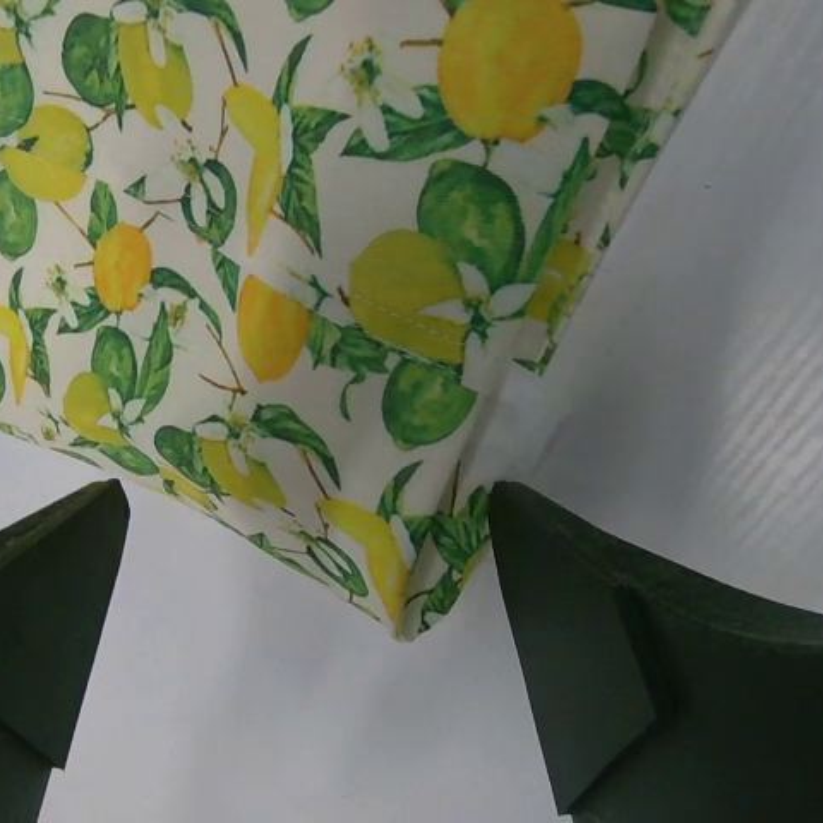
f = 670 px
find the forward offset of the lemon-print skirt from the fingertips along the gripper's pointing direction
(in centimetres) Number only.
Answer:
3.7
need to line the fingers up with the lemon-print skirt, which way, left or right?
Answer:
left
